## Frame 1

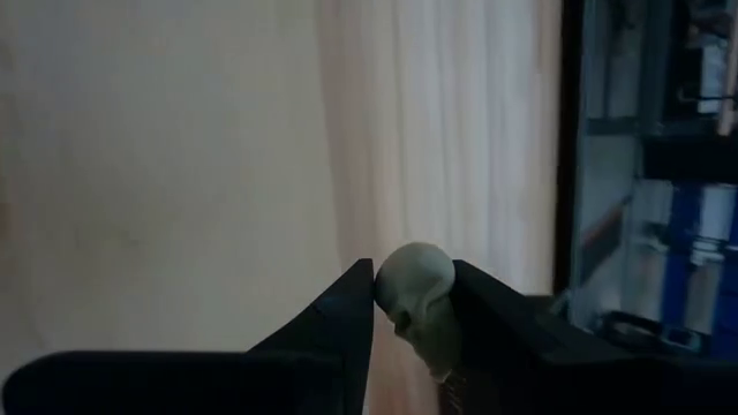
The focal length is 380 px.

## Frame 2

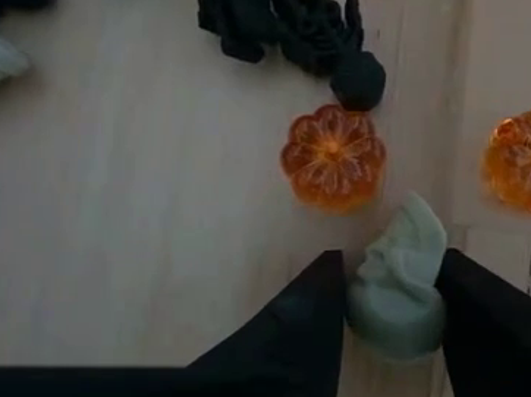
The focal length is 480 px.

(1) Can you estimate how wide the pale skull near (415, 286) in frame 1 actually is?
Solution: 0.6 in.
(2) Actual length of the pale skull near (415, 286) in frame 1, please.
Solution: 1.1 in.
